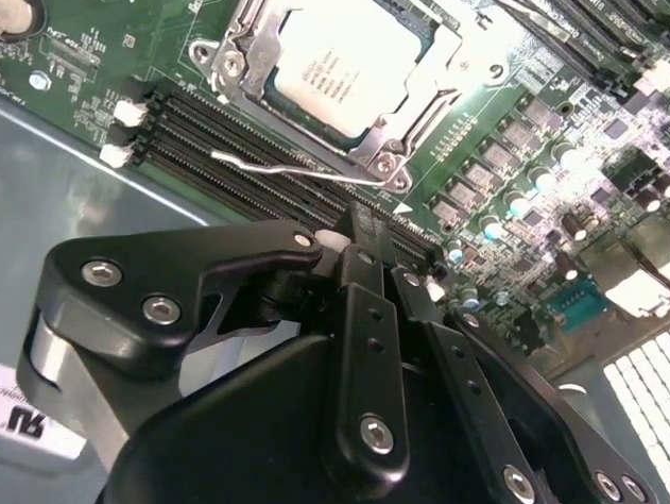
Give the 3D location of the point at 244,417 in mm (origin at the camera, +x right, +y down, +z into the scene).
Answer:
(-14, 25, 64)

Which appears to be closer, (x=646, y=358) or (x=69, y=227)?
(x=646, y=358)

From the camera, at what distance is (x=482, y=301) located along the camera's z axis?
223 millimetres

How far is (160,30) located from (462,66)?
113 millimetres

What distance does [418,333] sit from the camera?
102 millimetres

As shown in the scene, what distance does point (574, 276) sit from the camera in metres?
0.208

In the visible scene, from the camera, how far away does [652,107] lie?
159 millimetres

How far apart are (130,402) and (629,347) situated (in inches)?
7.93

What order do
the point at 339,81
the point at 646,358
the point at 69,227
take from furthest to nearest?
the point at 69,227
the point at 646,358
the point at 339,81

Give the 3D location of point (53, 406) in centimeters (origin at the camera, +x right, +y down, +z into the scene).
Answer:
(-5.2, 2.8, 7.6)

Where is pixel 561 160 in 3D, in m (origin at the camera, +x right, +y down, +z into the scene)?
(0.089, -0.036, 0.165)

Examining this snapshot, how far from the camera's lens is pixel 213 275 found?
8.6cm

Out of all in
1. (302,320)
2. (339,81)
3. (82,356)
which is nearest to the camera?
(82,356)

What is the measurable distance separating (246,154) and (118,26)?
6.7cm

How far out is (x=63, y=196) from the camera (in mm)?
192

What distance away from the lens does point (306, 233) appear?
0.381 feet

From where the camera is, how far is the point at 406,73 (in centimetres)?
15.2

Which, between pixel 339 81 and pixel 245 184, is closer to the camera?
pixel 339 81

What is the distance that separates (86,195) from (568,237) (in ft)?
0.735

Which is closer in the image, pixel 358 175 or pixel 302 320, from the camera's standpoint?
pixel 302 320

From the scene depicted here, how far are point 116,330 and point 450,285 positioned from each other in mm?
158

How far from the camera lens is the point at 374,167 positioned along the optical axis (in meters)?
0.176

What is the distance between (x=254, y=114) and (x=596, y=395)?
193 mm
